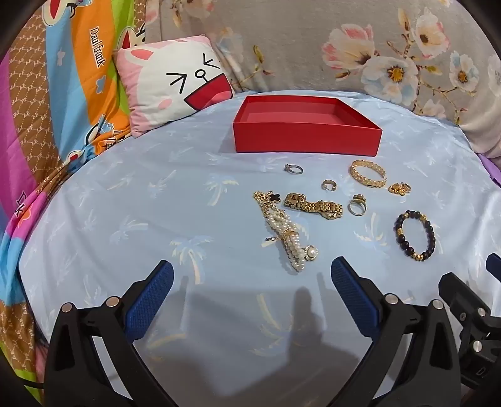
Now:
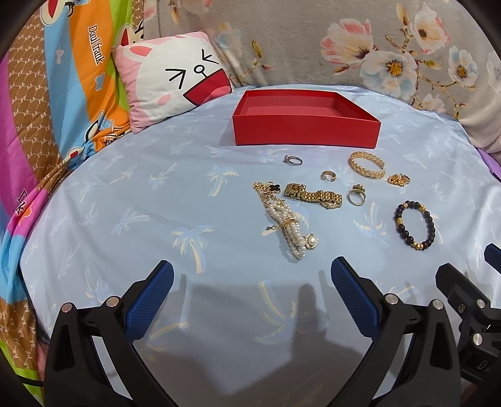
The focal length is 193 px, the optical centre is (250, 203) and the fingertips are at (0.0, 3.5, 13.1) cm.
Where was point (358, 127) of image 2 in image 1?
[359, 134]
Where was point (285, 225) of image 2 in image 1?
[285, 237]
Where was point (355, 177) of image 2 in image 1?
[356, 186]
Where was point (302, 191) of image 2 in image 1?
[302, 201]
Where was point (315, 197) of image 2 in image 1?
[315, 207]
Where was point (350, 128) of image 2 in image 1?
[351, 135]
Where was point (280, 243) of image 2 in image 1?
[280, 255]
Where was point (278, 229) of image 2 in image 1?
[277, 241]
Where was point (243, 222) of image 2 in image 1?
[242, 233]
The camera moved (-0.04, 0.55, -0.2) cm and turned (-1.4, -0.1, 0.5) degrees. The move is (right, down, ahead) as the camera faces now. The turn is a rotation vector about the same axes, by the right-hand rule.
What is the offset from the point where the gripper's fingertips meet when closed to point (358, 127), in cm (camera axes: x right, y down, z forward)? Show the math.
In image 1: (359, 134)
Lens distortion: too large to triangulate
Depth ≈ 25.3 cm
Right of the camera ≈ 17.0 cm
Down from the camera ≈ -12.0 cm
Offset = (right, down, depth) − fingertips = (17.0, -12.0, 25.3) − (0.0, 3.5, 13.1) = (17.0, -15.5, 12.2) cm
Between the fingers? no
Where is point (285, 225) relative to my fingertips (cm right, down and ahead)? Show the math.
In image 1: (285, 237)
Lens distortion: small
With the camera's turn undone = (285, 237) rotated by (1.4, 0.1, -0.5) degrees = (285, 232)
Parallax in y = 232 − 225 = 7 px, too small to triangulate
Depth ≈ 16.1 cm
Right of the camera = (x − centre x) × depth ÷ focal length = (285 − 250) × 16.1 ÷ 193 = 2.9 cm
Down from the camera = (y − centre y) × depth ÷ focal length = (225 − 203) × 16.1 ÷ 193 = 1.8 cm
Offset = (right, down, depth) − fingertips = (2.9, 1.8, 16.1) − (0.0, 3.5, 13.1) = (2.9, -1.7, 3.0) cm
Between the fingers? no
